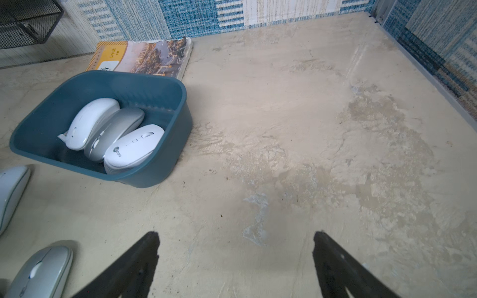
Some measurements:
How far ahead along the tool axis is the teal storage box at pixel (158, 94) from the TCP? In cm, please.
Approx. 24cm

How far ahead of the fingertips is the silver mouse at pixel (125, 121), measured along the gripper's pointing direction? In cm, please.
Approx. 21cm

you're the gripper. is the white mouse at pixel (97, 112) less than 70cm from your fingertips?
Yes

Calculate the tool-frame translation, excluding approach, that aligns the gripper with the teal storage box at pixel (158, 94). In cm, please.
Left 14cm and up 3cm

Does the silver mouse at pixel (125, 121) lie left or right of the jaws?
Left

